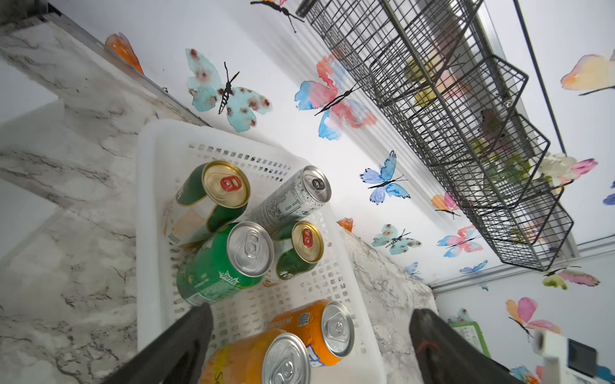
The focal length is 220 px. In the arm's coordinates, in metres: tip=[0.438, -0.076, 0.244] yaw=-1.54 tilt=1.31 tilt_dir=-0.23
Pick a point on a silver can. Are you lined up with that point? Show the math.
Silver can: at (304, 194)
Where the gripper would land if lowered vertically: (154, 366)
Offset right in the image ≈ 0.063 m
Offset up in the image ≈ 0.158 m
Image right, in the arm's axes = (cos(yaw), sin(yaw)) = (cos(-1.54), sin(-1.54)) = (0.031, -1.000)
Image up, in the arm's axes = (-sin(yaw), cos(yaw)) = (1.000, 0.031)
Move = offset right × image right + offset up × image up = 0.063 × (0.031, -1.000) + 0.158 × (1.000, 0.031) = (0.160, -0.058) m
Goal = tip + move = (0.438, -0.076) + (0.160, -0.058) = (0.598, -0.134) m
Length of the move = √(0.160² + (-0.058)²) = 0.170 m
Lined up (within 0.02 m)? 0.170 ≥ 0.02, so no
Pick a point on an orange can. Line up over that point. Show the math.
Orange can: at (319, 322)
Where the gripper would land if lowered vertically: (154, 366)
Offset right in the image ≈ 0.120 m
Offset up in the image ≈ 0.036 m
Image right, in the arm's axes = (cos(yaw), sin(yaw)) = (cos(-1.54), sin(-1.54)) = (0.031, -1.000)
Image up, in the arm's axes = (-sin(yaw), cos(yaw)) = (1.000, 0.031)
Move = offset right × image right + offset up × image up = 0.120 × (0.031, -1.000) + 0.036 × (1.000, 0.031) = (0.040, -0.119) m
Goal = tip + move = (0.438, -0.076) + (0.040, -0.119) = (0.478, -0.195) m
Length of the move = √(0.040² + (-0.119)²) = 0.126 m
Lined up already (within 0.02 m)? 0.126 ≥ 0.02, so no
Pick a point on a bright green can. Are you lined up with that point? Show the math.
Bright green can: at (227, 267)
Where the gripper would land if lowered vertically: (154, 366)
Offset right in the image ≈ 0.003 m
Offset up in the image ≈ 0.061 m
Image right, in the arm's axes = (cos(yaw), sin(yaw)) = (cos(-1.54), sin(-1.54)) = (0.031, -1.000)
Image up, in the arm's axes = (-sin(yaw), cos(yaw)) = (1.000, 0.031)
Move = offset right × image right + offset up × image up = 0.003 × (0.031, -1.000) + 0.061 × (1.000, 0.031) = (0.061, -0.001) m
Goal = tip + move = (0.438, -0.076) + (0.061, -0.001) = (0.499, -0.077) m
Length of the move = √(0.061² + (-0.001)²) = 0.061 m
Lined up (within 0.02 m)? 0.061 ≥ 0.02, so no
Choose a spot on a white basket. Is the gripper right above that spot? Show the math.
White basket: at (176, 146)
Where the gripper would land if lowered vertically: (154, 366)
Offset right in the image ≈ -0.081 m, after correcting for the viewing angle (in raw pixels, the point is right of the landing spot)
Offset up in the image ≈ 0.176 m
Image right, in the arm's axes = (cos(yaw), sin(yaw)) = (cos(-1.54), sin(-1.54)) = (0.031, -1.000)
Image up, in the arm's axes = (-sin(yaw), cos(yaw)) = (1.000, 0.031)
Move = offset right × image right + offset up × image up = -0.081 × (0.031, -1.000) + 0.176 × (1.000, 0.031) = (0.173, 0.086) m
Goal = tip + move = (0.438, -0.076) + (0.173, 0.086) = (0.611, 0.010) m
Length of the move = √(0.173² + 0.086²) = 0.193 m
Lined up (within 0.02 m)? 0.193 ≥ 0.02, so no
